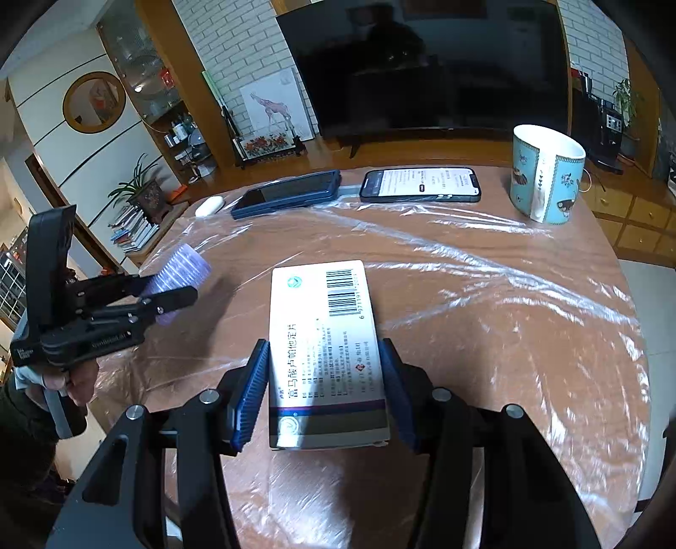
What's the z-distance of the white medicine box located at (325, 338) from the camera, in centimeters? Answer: 11.7 cm
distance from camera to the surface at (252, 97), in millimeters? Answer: 1338 mm
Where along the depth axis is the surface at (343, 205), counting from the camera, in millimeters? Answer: 300 mm
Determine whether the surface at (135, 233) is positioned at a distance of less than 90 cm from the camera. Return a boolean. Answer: false
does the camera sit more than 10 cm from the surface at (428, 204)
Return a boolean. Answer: true
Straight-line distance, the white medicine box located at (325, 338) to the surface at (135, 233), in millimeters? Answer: 1681 mm
